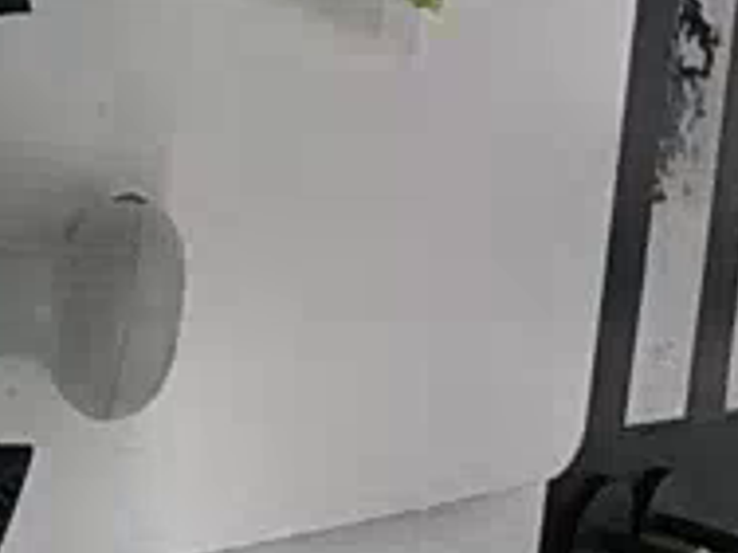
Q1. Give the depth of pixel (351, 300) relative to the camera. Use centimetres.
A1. Depth: 40 cm.

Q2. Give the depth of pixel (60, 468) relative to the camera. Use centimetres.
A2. Depth: 30 cm.

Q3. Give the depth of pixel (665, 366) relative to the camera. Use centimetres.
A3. Depth: 254 cm.

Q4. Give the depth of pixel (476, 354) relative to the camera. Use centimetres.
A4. Depth: 48 cm.

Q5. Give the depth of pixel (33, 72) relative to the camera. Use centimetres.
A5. Depth: 27 cm.

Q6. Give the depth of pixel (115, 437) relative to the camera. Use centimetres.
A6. Depth: 32 cm.

